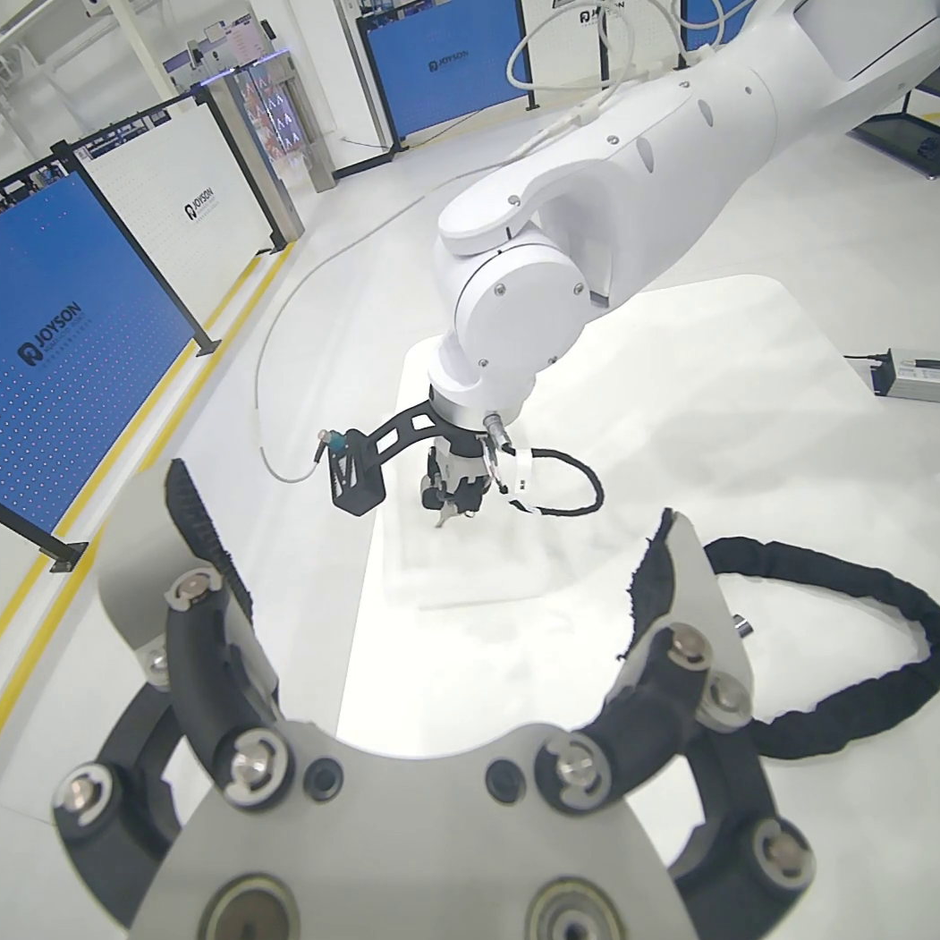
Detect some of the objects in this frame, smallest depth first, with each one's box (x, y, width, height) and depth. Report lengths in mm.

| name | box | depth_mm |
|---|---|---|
| white partition panel | [85, 106, 187, 216] | 2573 |
| white partition panel | [521, 0, 79, 86] | 3789 |
| blue partition panel | [366, 0, 161, 138] | 4003 |
| white partition panel | [283, 0, 107, 169] | 4389 |

